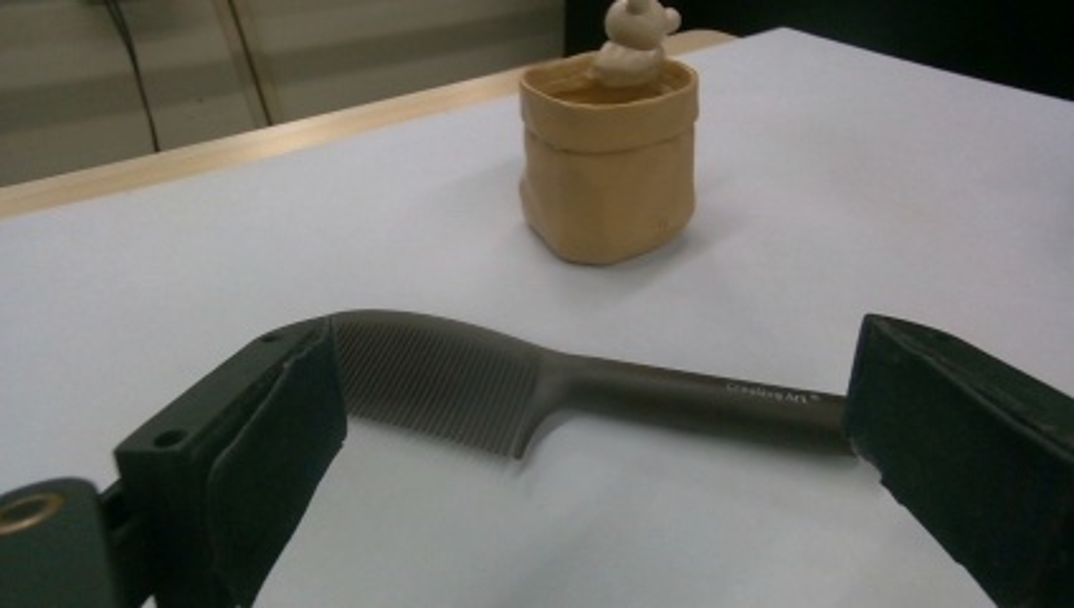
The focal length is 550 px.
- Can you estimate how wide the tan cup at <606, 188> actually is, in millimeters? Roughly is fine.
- Roughly 74 millimeters
